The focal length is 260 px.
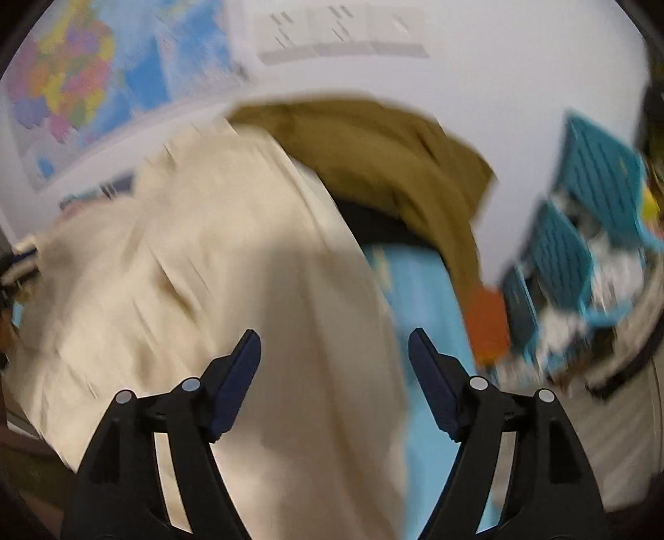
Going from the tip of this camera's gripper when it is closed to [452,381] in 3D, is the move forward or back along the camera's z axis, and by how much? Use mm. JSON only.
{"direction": "back", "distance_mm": 53}

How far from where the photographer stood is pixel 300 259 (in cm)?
18.1

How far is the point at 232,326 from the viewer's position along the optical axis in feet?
0.505

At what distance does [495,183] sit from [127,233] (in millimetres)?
656

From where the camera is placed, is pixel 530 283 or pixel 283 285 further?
pixel 530 283

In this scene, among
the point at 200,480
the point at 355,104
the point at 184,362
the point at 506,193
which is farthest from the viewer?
the point at 506,193

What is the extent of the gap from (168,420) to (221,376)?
0.087 ft

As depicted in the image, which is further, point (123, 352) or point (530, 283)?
point (530, 283)

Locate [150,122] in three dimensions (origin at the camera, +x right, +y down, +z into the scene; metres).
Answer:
(-0.349, -0.308, 0.325)

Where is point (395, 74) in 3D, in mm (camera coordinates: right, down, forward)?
(100, -325, 291)

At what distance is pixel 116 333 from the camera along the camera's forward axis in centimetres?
15.0

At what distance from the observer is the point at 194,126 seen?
0.351 metres

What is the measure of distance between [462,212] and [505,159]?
31.1 centimetres

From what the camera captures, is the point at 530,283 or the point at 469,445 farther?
the point at 530,283

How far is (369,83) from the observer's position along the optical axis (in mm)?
308

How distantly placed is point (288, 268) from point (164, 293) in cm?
10.4

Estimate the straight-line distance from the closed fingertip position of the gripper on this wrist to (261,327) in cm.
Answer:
5.2

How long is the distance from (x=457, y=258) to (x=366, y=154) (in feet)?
0.474

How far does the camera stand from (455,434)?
2.47 inches

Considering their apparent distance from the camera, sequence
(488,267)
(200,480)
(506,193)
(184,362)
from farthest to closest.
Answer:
(488,267)
(506,193)
(184,362)
(200,480)

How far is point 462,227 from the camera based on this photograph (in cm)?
24.6

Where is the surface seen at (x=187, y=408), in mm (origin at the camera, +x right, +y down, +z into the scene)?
(-43, 38, 61)

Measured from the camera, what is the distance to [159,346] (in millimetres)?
147

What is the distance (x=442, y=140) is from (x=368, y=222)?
0.246 metres

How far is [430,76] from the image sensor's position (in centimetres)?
28.5

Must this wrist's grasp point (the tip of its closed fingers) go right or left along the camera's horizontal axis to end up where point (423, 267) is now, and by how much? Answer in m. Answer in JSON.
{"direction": "right", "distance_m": 0.082}

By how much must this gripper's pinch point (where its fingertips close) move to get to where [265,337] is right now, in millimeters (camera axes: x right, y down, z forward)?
(-41, -3, 21)
